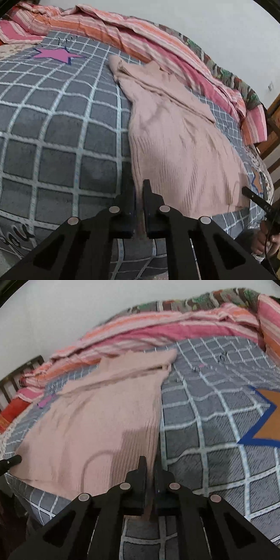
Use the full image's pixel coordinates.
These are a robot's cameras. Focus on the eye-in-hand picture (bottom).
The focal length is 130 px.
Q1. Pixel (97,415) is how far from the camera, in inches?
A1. 8.0

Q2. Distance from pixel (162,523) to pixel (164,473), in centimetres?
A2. 4.6

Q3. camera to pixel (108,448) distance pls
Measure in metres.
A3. 0.149

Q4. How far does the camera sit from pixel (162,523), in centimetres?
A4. 8.4

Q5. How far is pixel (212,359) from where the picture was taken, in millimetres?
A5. 305

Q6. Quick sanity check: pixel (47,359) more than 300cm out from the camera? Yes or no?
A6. no

